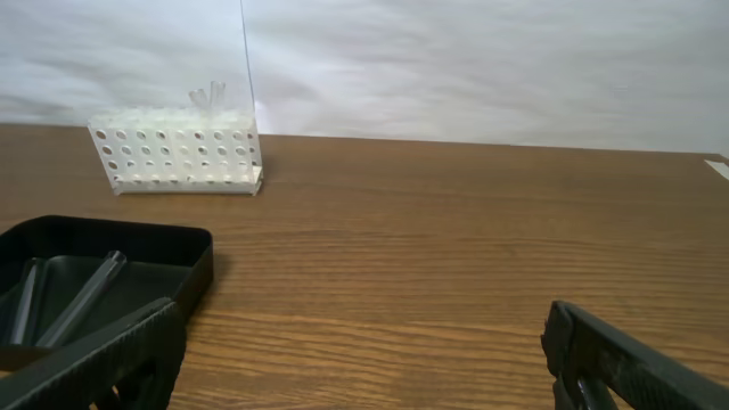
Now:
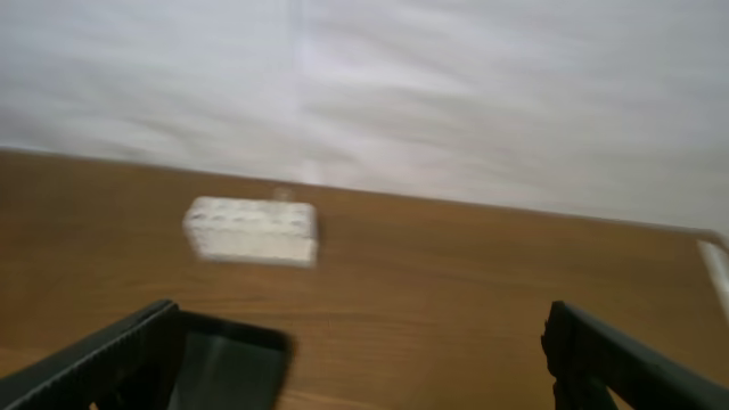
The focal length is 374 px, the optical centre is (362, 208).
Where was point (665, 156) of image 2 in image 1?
[651, 53]
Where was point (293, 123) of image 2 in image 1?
[237, 48]
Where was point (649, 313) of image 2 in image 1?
[677, 216]
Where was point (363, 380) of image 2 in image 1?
[325, 294]
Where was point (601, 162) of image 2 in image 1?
[584, 67]
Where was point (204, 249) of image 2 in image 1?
[115, 175]
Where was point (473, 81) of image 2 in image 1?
out of view
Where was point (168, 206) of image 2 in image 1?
[81, 153]
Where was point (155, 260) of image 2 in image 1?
[49, 196]
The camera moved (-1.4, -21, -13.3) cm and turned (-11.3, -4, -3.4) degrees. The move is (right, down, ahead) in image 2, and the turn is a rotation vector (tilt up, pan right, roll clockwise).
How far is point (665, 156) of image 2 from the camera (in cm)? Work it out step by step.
Match in image 1: (651, 53)
Lens distortion: small
With the camera's turn undone = (651, 53) rotated by (11.3, 4, 3.4) degrees = (744, -34)
Disparity in y = -34 - 156 = -190 px
Pixels from centre = -34 - 208 = -242 px
Depth = (focal length * move down - pixels from centre * move ahead) / disparity = (374 * (-21) - (-242) * (-13.3)) / (-190) = (-7854 - 3218.6) / (-190) = -11072.6 / (-190) = 58.3 cm
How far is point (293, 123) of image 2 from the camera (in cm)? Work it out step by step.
Match in image 1: (237, 48)
Lens distortion: small
With the camera's turn undone = (237, 48) rotated by (11.3, 4, 3.4) degrees = (266, -51)
Disparity in y = -51 - 123 = -174 px
Pixels from centre = -51 - 208 = -259 px
Depth = (focal length * move down - pixels from centre * move ahead) / disparity = (374 * (-21) - (-259) * (-13.3)) / (-174) = (-7854 - 3444.7) / (-174) = -11298.7 / (-174) = 64.9 cm
